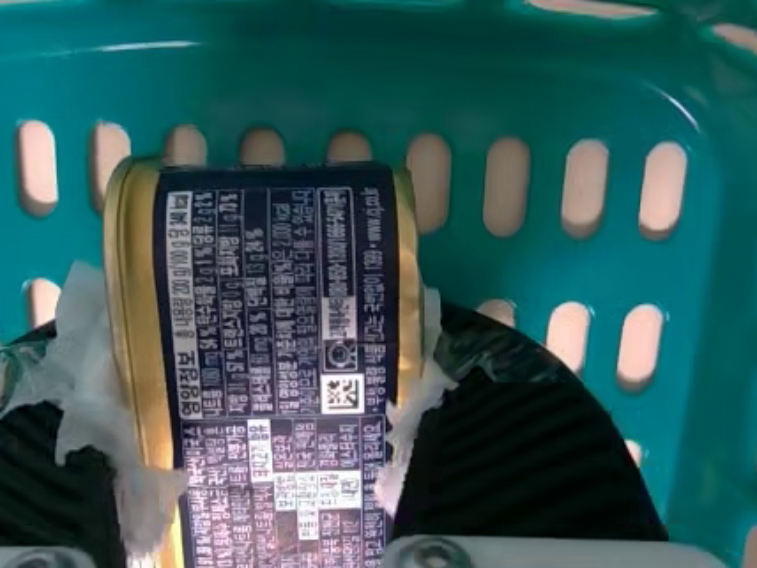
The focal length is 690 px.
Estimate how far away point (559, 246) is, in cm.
15.9
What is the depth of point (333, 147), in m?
0.154
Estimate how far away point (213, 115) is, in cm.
15.3
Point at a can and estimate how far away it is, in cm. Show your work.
Position in the image: (275, 414)
Edges: (133, 410), (415, 389)
Size in pixels = sqrt((415 - 133)^2 + (410 - 389)^2) = 283 px
Actual size: about 4.4 cm
Depth = focal length * actual size / size in pixels = 690 * 4.4 / 283 = 10.7 cm
